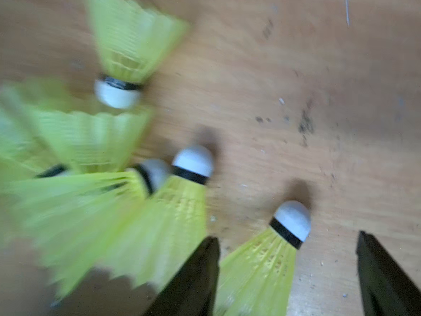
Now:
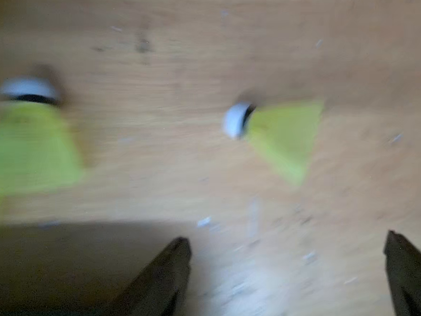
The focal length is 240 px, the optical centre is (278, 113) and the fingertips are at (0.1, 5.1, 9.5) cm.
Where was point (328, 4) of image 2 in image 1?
out of view
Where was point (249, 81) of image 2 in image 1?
[417, 190]
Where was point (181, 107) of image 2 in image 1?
[334, 204]
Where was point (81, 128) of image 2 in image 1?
[226, 203]
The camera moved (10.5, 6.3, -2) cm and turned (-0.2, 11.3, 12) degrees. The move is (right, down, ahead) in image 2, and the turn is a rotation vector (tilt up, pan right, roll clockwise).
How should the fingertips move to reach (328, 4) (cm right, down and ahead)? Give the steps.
In image 1: out of view, so can't triangulate
Depth ≈ 23.8 cm
Right of the camera ≈ 4.9 cm
Down from the camera ≈ -10.0 cm
Offset = (right, down, depth) − fingertips = (4.9, -10.0, 23.8) − (0.1, 5.1, 9.5) = (4.8, -15.1, 14.3) cm
Between the fingers? no
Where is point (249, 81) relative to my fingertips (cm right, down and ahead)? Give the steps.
In image 1: (417, 190)
Lens distortion: small
With the camera's turn undone = (417, 190) rotated by (0.2, -11.3, -12) degrees = (371, 159)
Disparity in x = 371 − 249 = 122 px
Pixels from centre = 371 − 278 = 93 px
Depth = (focal length × move right − pixels from centre × move ahead) / disparity = (240 × 10.5 − 93 × (-2)) / 122 = (2520 − (-186)) / 122 = 2706 / 122 = 22.2 cm
Right of the camera ≈ -2.7 cm
Down from the camera ≈ -2.8 cm
Offset = (right, down, depth) − fingertips = (-2.7, -2.8, 22.2) − (0.1, 5.1, 9.5) = (-2.8, -7.9, 12.7) cm
Between the fingers? no
